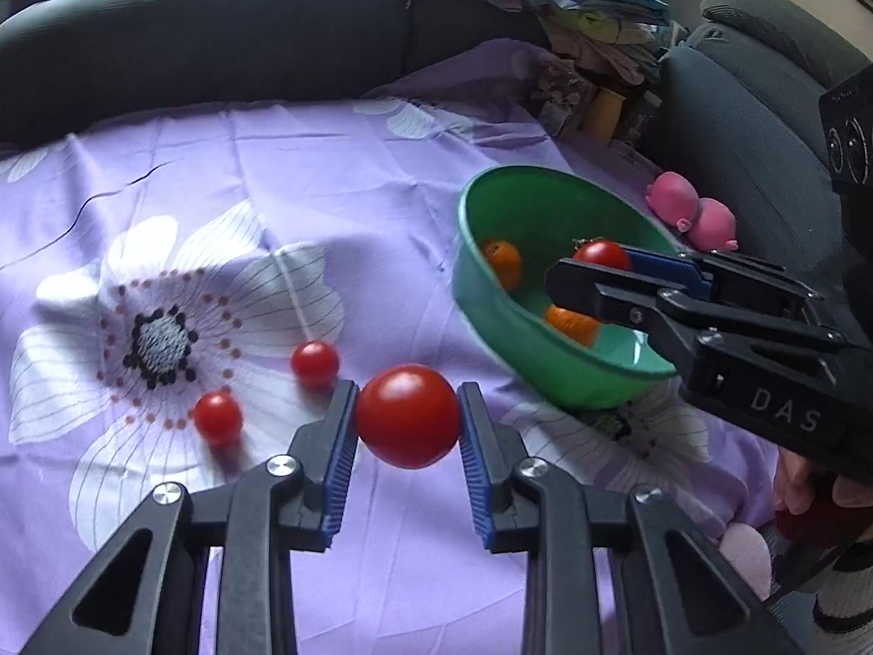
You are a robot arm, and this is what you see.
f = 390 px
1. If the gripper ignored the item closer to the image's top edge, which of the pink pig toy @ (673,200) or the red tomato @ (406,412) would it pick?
the red tomato
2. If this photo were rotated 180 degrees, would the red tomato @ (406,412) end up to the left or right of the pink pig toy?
right
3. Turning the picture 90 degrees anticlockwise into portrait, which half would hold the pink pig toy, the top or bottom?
top
